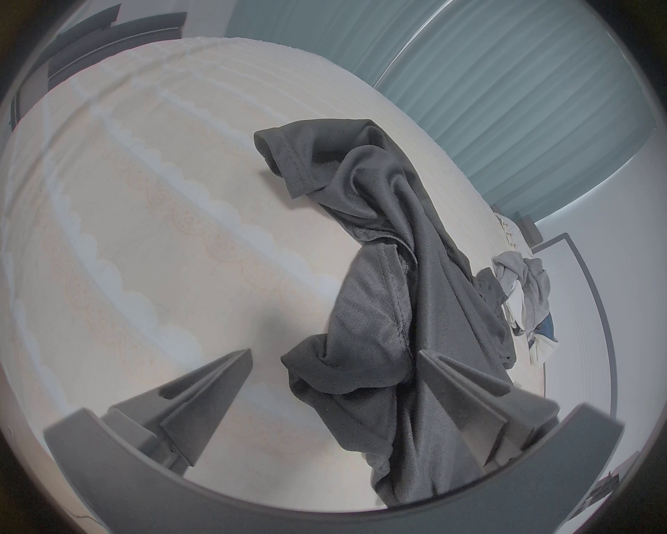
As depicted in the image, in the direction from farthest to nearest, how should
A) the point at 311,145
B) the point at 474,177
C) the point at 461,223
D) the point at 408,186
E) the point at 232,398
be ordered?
the point at 474,177
the point at 461,223
the point at 408,186
the point at 311,145
the point at 232,398

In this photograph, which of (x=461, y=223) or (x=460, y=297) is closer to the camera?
(x=460, y=297)

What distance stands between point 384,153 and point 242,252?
0.15 metres

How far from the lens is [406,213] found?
15.3 centimetres

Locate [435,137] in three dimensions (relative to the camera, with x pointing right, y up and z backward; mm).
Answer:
(744, 928, -1019)

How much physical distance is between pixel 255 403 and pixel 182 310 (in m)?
0.06

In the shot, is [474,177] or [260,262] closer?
[260,262]

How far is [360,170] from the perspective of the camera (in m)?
0.14

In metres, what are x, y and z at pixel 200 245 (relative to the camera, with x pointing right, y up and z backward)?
(-0.075, 0.012, -0.089)

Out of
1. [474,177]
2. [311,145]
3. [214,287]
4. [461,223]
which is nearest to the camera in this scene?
[214,287]

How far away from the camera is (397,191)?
157 millimetres

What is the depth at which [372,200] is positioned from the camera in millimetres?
137

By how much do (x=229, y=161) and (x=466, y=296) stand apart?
0.26 m

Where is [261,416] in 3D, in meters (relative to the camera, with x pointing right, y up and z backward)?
(-0.036, -0.076, -0.071)

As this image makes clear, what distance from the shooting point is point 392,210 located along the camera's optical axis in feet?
0.45

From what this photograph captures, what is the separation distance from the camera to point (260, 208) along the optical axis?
117mm

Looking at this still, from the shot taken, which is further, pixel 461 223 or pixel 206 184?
pixel 461 223

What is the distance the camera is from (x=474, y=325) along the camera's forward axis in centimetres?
16.1

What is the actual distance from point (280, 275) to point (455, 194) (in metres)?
0.56

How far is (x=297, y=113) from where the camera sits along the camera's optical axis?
0.20m

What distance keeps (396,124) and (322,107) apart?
1.167 feet

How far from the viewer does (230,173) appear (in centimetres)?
11.5
